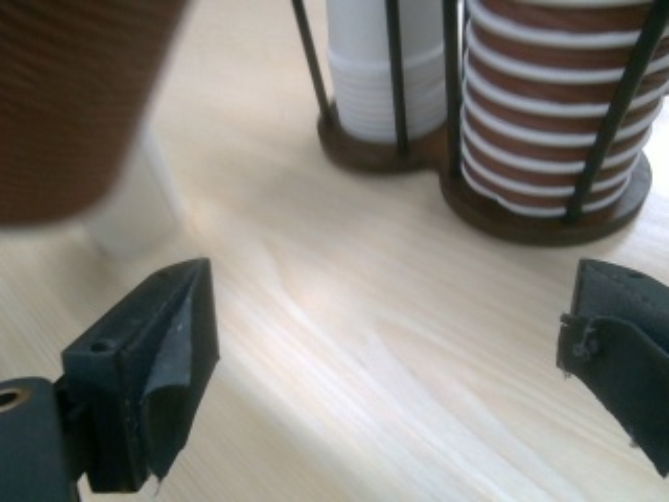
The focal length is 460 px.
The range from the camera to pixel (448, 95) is 0.21 m.
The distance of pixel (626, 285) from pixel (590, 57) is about 0.12 m.
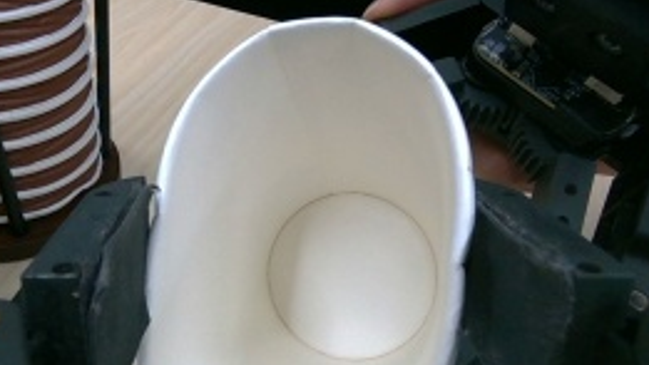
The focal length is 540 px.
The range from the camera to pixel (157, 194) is 0.09 m.
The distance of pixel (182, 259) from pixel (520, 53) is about 0.12 m.
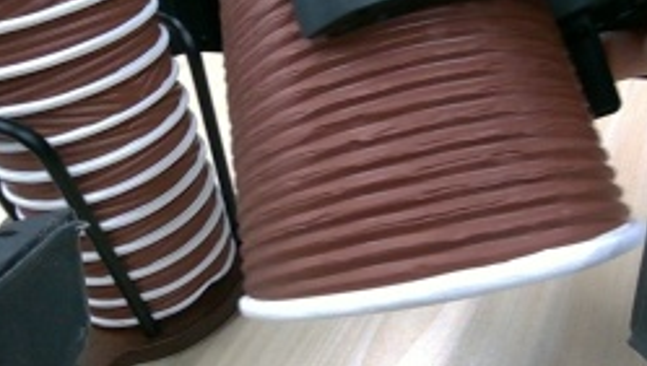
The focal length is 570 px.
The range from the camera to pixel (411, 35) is 0.09 m.
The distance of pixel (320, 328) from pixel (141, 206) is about 0.10 m.
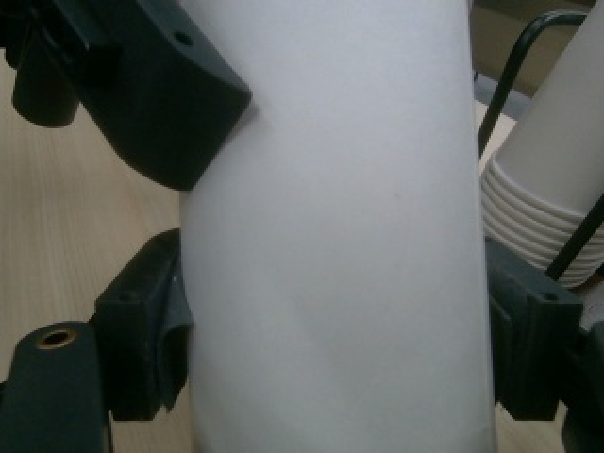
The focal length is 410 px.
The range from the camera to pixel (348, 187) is 0.06 m.
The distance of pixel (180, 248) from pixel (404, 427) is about 0.06 m.
